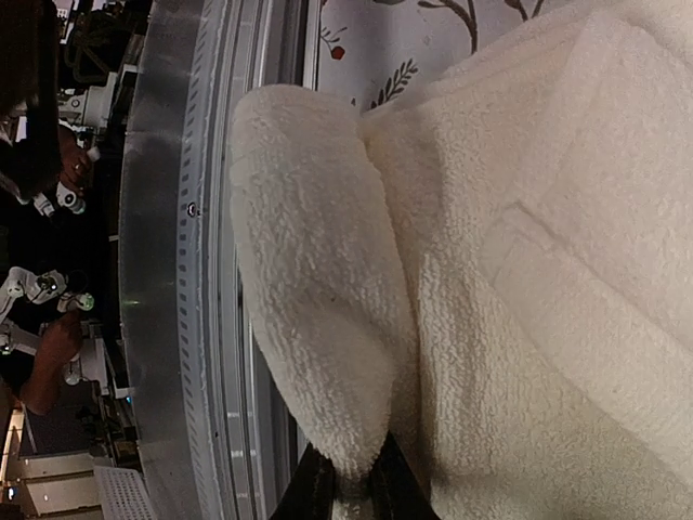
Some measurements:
The range from the camera to the surface at (576, 466) is 0.065 m.
The range from the camera to the surface at (190, 180) is 0.245 m.
The range from the camera to the surface at (214, 42) is 0.227 m.
The range from the camera to the surface at (280, 284) is 0.080 m.
The range from the camera to the surface at (473, 456) is 0.083 m.
The range from the camera to the surface at (217, 36) is 0.225 m.
Between the surface at (473, 456) and the surface at (190, 180), the distance is 0.244 m.
